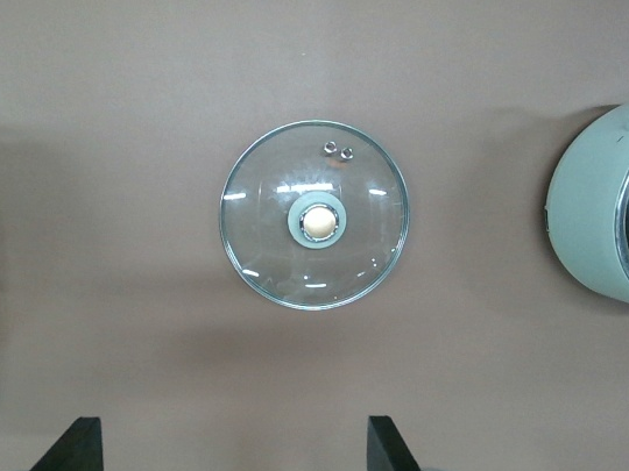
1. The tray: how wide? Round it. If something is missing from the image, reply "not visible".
not visible
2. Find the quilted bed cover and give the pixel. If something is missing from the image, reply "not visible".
not visible
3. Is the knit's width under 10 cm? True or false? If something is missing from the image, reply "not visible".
not visible
